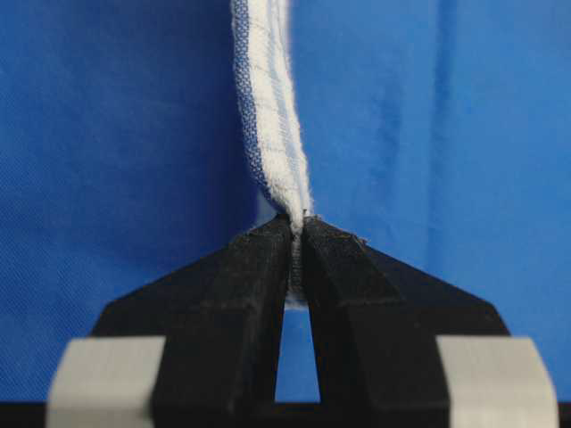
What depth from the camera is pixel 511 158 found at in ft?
1.11

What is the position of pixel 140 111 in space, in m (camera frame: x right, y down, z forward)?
(-0.074, -0.055, 0.311)

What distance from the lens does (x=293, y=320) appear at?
299mm

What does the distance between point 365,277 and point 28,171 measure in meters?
0.25

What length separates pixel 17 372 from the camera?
27.6 cm

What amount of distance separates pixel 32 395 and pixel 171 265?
0.09 meters

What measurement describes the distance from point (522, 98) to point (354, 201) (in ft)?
0.42

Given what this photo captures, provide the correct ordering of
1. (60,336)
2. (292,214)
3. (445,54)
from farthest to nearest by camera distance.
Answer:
(445,54) > (60,336) > (292,214)

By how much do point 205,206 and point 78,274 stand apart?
0.243 ft

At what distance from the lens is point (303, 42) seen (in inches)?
13.14

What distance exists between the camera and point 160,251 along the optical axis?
29.8 cm

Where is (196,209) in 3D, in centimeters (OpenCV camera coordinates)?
(-4.2, -0.1, 30.5)

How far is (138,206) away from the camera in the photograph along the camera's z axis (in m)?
0.30

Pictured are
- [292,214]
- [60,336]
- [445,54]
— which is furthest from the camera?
[445,54]

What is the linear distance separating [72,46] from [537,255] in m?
0.29

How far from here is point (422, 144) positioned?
0.33 metres

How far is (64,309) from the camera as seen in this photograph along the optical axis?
28.5 cm

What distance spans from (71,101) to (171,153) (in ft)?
0.20

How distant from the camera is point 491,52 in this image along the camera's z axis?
1.155 ft

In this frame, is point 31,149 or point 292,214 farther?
point 31,149

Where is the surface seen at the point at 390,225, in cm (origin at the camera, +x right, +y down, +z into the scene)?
(6.4, 0.8, 31.9)

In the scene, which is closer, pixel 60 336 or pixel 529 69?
pixel 60 336
